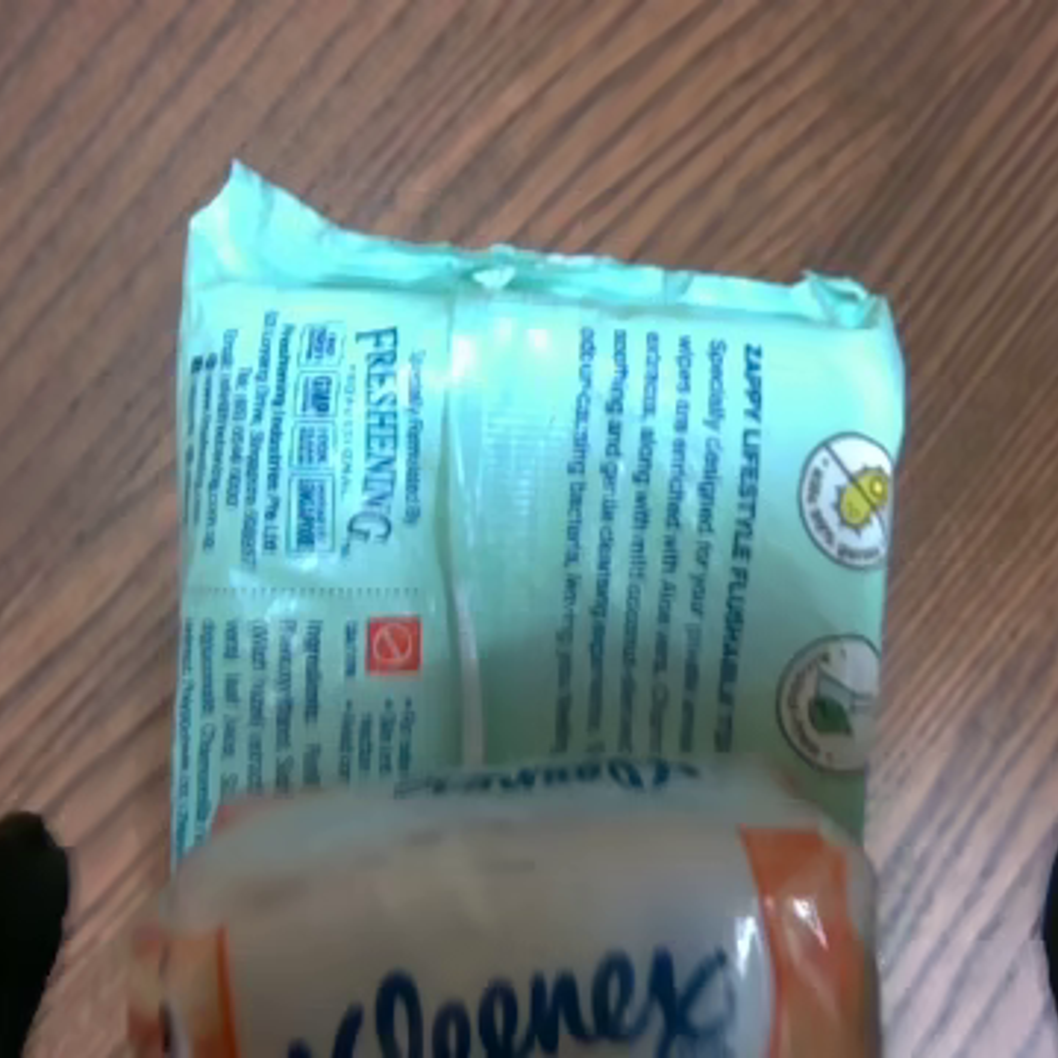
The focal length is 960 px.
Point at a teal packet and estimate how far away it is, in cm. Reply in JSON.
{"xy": [539, 454], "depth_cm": 8.7}
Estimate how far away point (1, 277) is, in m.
0.19
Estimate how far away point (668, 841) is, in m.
0.07
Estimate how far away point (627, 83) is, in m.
0.20
